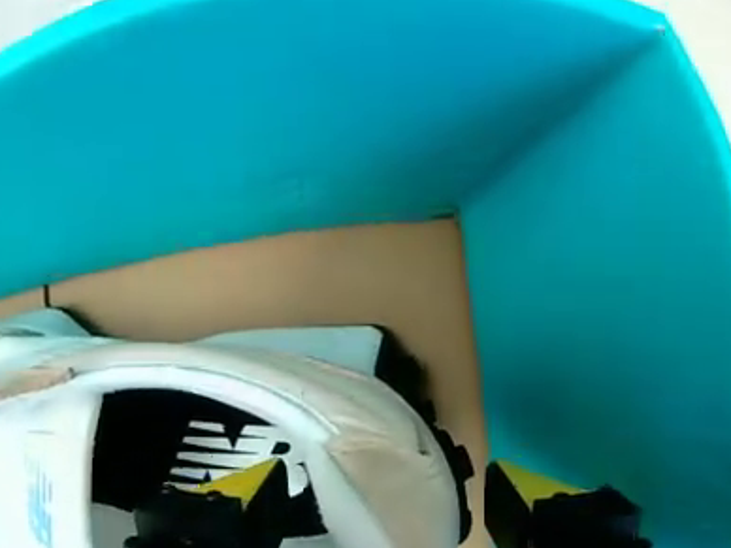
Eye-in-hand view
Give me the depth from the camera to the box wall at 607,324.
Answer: 8.2 centimetres
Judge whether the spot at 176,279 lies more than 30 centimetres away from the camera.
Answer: no
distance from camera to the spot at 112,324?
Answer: 15.8 centimetres
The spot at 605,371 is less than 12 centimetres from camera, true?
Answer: yes
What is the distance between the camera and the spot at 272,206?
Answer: 13.3 centimetres
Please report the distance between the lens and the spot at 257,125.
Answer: 8.0 centimetres
